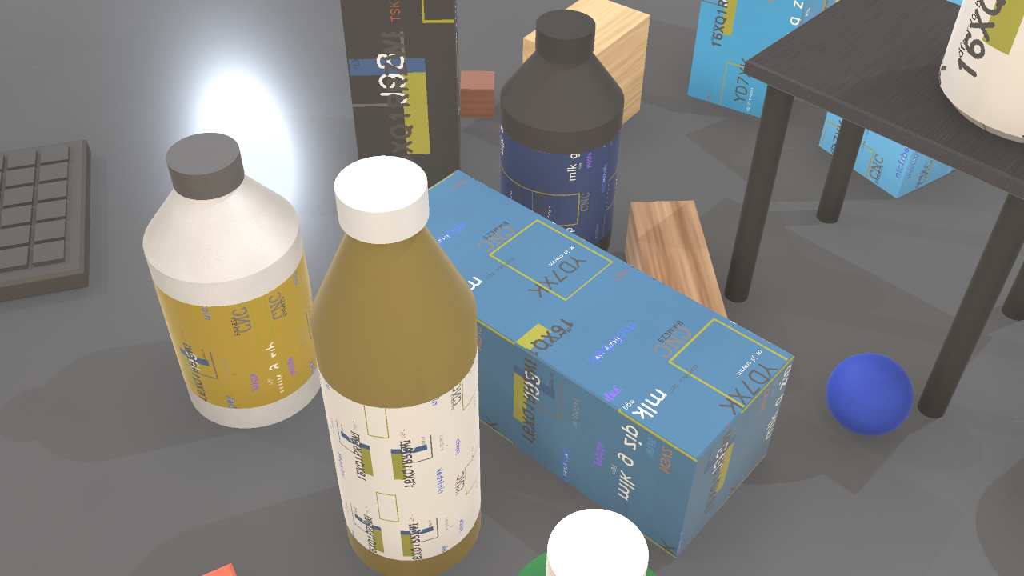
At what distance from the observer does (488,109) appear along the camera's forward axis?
69.0 cm

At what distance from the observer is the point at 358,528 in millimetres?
426

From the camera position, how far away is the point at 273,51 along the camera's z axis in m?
0.755

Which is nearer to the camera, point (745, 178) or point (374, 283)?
point (374, 283)

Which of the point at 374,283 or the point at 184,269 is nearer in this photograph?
the point at 374,283

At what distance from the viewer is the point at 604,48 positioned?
2.043 feet

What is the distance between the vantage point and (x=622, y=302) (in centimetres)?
46.2

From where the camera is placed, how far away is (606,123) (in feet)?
1.712

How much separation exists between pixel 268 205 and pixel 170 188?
21.7 centimetres

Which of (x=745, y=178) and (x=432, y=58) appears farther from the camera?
(x=745, y=178)

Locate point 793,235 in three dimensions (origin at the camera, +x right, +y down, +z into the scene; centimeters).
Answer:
(16.7, -3.1, 60.7)

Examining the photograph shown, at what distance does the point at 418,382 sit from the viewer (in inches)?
13.95

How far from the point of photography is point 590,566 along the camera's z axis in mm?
299

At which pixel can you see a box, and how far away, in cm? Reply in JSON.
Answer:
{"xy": [608, 366], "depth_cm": 43.3}

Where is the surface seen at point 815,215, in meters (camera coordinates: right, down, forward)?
(0.184, -0.044, 0.621)

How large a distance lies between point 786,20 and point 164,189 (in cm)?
40.3

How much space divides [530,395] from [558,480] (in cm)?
4.8

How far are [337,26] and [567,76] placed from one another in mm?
328
